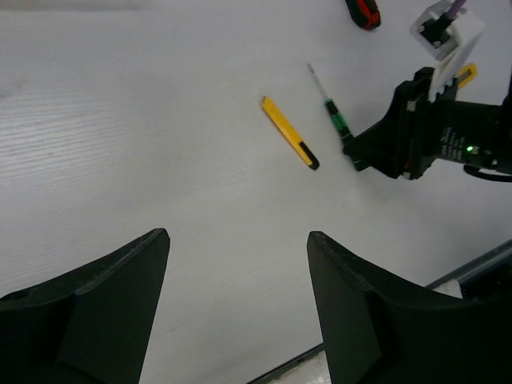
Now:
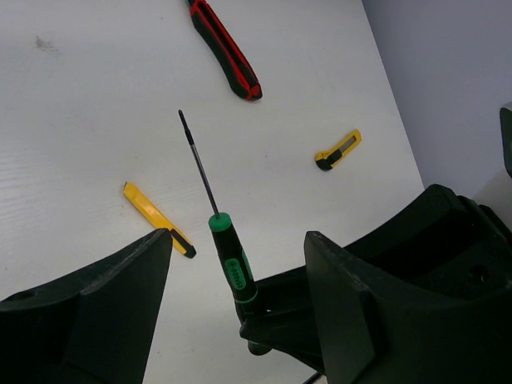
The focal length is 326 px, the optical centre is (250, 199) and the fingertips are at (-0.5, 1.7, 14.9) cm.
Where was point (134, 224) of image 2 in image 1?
[270, 134]
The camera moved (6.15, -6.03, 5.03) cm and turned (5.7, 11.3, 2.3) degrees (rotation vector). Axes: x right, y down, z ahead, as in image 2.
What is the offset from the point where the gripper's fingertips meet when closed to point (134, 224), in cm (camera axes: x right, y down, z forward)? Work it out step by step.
In image 1: (270, 134)
Lens distortion: small
With the camera's turn undone = (270, 134) rotated by (-5.7, -11.3, -2.3) degrees = (204, 167)
Shift in x = 204 - 134 = 70 px
Pixels from centre = 204 - 250 = -46 px
Depth = (focal length * move right - pixels from centre * move ahead) / shift = (326 * 6.15 - (-46) * 5.03) / 70 = (2004.9 - (-231.38)) / 70 = 2236.28 / 70 = 31.9 cm
Right of the camera = (x - centre x) * depth / focal length = (134 - 250) * 31.9 / 326 = -11.4 cm
Down from the camera = (y - centre y) * depth / focal length = (224 - 199) * 31.9 / 326 = 2.4 cm
From the fingertips = (right, down, depth) - fingertips = (-11.4, 2.4, 31.9) - (-0.5, 1.7, 14.9) = (-10.9, 0.7, 17.0) cm
Between the fingers? no
